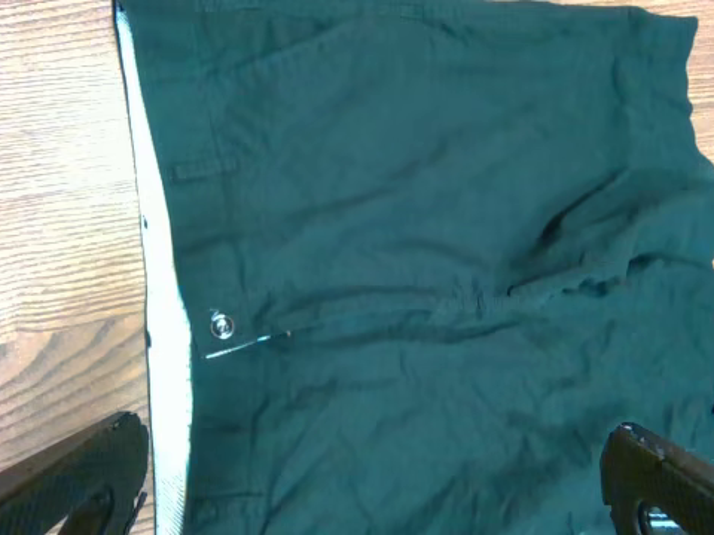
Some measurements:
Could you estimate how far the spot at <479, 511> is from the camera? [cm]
roughly 35.6 cm

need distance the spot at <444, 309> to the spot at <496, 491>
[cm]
roughly 14.4 cm

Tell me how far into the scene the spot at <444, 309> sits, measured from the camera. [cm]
roughly 38.6 cm

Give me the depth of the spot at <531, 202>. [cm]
roughly 41.4 cm

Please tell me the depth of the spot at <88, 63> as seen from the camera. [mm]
roughly 332 mm

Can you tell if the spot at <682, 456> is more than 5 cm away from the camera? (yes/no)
yes

